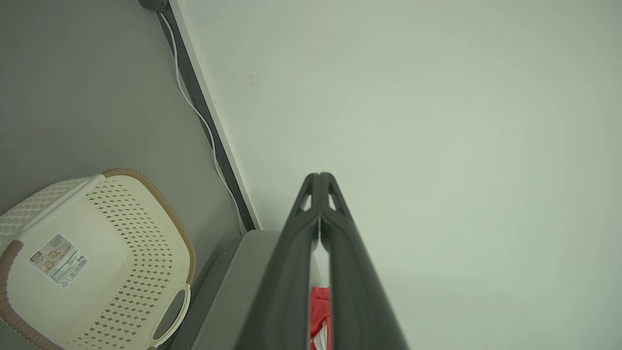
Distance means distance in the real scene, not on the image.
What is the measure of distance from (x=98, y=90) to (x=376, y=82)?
57.0 cm

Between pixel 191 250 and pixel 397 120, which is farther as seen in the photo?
pixel 397 120

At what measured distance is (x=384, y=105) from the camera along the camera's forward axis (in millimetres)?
580

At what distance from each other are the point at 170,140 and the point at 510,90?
804 millimetres

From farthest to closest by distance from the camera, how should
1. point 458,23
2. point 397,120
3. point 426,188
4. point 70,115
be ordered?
point 426,188, point 397,120, point 458,23, point 70,115

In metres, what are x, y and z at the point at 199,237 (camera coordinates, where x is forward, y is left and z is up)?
(0.683, 0.323, -0.203)

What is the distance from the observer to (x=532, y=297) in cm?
87.2

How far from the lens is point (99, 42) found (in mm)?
427

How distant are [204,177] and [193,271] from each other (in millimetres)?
323

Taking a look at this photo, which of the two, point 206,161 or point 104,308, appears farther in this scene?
point 206,161

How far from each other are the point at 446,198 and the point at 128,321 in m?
0.806

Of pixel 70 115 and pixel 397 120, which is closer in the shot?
pixel 70 115

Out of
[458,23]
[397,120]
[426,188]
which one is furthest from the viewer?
[426,188]

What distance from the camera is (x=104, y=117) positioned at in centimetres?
43.8

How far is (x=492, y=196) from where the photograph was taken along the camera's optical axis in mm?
672

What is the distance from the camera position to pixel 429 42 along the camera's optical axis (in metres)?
0.478

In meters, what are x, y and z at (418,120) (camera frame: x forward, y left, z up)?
(0.584, -0.269, 0.118)

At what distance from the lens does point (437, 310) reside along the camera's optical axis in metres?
1.089

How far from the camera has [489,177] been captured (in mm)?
638

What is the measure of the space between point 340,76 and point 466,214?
0.576 m

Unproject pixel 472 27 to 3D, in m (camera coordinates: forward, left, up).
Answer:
(0.446, -0.316, 0.276)

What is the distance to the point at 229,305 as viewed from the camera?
0.542 metres

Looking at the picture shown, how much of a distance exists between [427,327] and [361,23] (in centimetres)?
139.7
